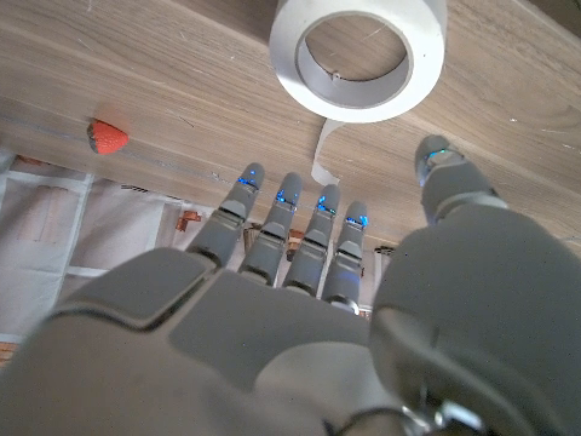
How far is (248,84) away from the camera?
0.27m

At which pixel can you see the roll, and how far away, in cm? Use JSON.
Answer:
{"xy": [358, 50], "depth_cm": 19.9}

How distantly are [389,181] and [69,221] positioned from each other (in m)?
0.78

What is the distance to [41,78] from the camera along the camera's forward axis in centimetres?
34.5

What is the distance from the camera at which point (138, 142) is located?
18.33 inches

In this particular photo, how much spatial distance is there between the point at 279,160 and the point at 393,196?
203 millimetres

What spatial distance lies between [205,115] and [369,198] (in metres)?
0.29

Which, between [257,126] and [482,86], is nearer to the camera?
[482,86]

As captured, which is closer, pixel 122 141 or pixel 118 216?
pixel 122 141

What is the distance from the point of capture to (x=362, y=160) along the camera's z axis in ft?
1.17

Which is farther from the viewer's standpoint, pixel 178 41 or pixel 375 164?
pixel 375 164

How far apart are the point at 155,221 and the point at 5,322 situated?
37.3cm

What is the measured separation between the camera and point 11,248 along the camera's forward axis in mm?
685

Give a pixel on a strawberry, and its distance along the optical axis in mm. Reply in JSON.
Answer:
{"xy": [105, 136], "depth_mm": 423}

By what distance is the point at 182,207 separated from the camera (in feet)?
2.58

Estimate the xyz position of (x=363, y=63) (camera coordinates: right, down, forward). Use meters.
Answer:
(0.057, -0.110, 0.209)

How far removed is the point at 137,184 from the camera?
0.73 meters

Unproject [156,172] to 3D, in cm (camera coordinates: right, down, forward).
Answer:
(-28.1, -8.8, 59.6)

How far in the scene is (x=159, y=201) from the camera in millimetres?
774
